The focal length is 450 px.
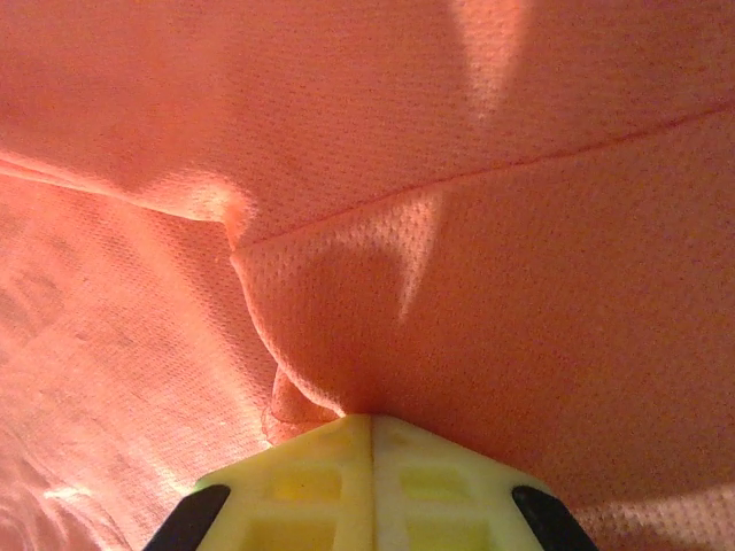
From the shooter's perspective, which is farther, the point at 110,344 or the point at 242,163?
the point at 110,344

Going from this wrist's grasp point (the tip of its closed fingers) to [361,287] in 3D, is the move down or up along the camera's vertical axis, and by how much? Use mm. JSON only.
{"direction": "up", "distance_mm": 31}

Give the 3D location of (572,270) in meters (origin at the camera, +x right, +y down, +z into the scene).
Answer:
(0.033, -0.001, 0.073)

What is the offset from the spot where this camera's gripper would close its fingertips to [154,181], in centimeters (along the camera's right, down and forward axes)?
(-4.7, -5.4, 0.4)

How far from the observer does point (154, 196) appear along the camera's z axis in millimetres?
99

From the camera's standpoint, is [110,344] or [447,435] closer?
[447,435]

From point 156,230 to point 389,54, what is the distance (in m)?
0.072

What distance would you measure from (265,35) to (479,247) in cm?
5.8

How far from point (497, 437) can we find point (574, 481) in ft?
0.047

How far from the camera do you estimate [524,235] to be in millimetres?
73

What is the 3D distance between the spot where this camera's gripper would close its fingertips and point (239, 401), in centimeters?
3.9

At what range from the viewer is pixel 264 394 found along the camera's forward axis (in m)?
0.109

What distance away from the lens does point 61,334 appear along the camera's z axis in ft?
0.498

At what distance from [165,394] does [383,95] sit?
10.3cm

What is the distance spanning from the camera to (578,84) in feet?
0.211

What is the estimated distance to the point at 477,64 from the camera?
0.070 metres

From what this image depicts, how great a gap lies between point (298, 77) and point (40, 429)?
184mm

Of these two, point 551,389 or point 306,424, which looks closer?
point 551,389

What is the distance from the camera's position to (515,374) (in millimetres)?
79

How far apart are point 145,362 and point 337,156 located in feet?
0.295

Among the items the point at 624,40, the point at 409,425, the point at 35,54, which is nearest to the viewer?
the point at 624,40

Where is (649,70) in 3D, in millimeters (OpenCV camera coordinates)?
(38, -28, 60)

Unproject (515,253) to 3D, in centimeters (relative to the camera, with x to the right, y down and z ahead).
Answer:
(2.5, -0.4, 7.5)

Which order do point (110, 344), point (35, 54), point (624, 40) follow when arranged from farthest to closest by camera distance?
point (110, 344)
point (35, 54)
point (624, 40)

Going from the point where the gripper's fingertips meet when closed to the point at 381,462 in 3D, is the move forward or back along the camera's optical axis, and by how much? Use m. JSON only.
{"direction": "back", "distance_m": 0.023}

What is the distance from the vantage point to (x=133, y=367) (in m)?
0.135

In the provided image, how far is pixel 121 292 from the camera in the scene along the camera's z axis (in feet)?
0.423
